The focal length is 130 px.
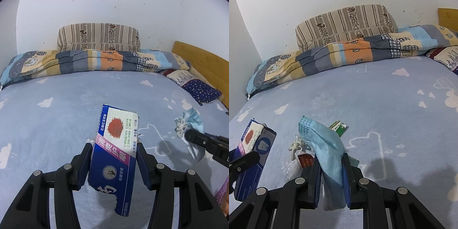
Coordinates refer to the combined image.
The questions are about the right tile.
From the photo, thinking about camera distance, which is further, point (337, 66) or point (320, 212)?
point (337, 66)

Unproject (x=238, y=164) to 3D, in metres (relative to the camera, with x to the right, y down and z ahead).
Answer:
(-0.124, 0.058, 0.106)

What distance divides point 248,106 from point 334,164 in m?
0.970

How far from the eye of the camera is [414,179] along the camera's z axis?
0.633ft

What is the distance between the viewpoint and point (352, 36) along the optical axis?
844 millimetres

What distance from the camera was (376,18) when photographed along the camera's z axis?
72.9cm

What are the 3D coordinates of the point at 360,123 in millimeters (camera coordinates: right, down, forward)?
(46, 25, 349)

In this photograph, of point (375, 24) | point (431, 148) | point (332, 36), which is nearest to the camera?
point (431, 148)

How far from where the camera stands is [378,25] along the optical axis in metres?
0.747

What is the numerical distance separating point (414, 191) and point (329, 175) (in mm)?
187

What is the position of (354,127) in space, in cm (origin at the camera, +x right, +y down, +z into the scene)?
(2.9, 3.4, 34.4)

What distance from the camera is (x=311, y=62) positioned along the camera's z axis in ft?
2.598

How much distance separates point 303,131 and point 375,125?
0.814ft

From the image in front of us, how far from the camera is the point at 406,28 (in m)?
0.758

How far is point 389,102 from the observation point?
39.2 cm

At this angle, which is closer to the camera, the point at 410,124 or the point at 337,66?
the point at 410,124

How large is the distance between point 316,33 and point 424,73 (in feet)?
2.659

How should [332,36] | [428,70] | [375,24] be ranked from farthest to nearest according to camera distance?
[332,36]
[375,24]
[428,70]

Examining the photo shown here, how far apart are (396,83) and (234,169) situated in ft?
1.774

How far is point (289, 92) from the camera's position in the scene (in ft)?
2.271

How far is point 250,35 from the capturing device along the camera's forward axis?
3.006 feet

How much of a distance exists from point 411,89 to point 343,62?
1.578ft

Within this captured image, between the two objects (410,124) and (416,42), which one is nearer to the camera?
(410,124)
